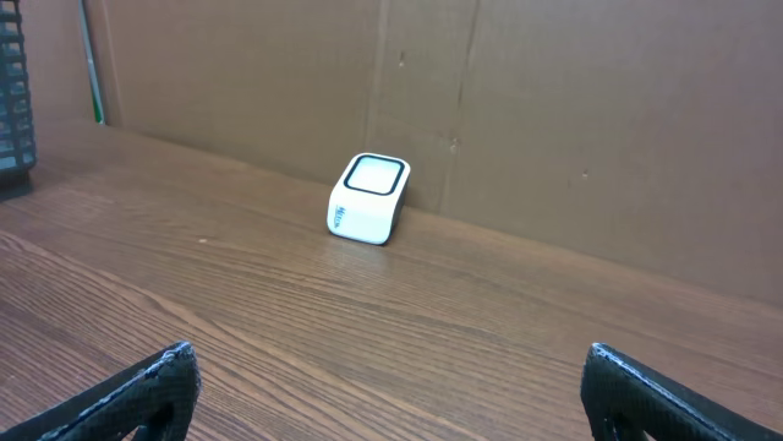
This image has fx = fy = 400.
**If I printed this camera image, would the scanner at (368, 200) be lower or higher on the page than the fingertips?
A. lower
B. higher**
B

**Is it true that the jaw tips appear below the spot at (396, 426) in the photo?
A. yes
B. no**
B

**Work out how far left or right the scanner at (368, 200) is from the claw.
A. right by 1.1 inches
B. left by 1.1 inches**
B

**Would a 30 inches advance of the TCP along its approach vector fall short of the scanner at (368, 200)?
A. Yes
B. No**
B

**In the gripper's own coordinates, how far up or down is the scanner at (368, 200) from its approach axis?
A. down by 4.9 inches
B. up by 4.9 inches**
A

